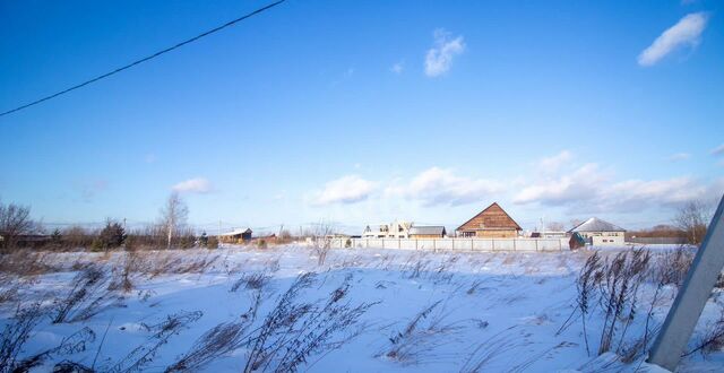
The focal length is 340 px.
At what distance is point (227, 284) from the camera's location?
654 centimetres

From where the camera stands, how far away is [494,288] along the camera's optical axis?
6.87m

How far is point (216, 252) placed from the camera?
14867 mm

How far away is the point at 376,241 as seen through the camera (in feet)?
130

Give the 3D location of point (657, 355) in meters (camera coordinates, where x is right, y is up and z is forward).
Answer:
(2.32, -1.33, 2.70)

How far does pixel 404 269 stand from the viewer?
9008 millimetres

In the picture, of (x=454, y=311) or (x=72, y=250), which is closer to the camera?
(x=454, y=311)

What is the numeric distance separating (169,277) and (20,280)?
244 cm

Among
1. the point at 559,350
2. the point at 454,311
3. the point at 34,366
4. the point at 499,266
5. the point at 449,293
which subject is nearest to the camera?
the point at 34,366

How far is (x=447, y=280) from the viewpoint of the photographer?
7543 mm

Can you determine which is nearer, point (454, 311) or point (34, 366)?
point (34, 366)

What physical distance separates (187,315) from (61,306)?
1.49m

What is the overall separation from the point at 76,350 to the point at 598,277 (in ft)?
17.8

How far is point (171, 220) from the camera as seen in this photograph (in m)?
46.7

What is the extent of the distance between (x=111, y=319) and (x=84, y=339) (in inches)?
32.8

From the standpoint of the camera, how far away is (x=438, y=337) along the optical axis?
3.86 metres

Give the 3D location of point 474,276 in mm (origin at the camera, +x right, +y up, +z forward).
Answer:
(2795, -2234, 8539)

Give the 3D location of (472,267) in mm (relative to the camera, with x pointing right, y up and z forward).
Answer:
(3511, -2575, 10945)

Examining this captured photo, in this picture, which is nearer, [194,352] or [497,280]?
[194,352]

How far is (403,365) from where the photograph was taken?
3139mm

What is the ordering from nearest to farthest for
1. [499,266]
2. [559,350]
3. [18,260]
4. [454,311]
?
1. [559,350]
2. [454,311]
3. [18,260]
4. [499,266]

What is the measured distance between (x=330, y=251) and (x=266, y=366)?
428 inches

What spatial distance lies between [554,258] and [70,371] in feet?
56.7
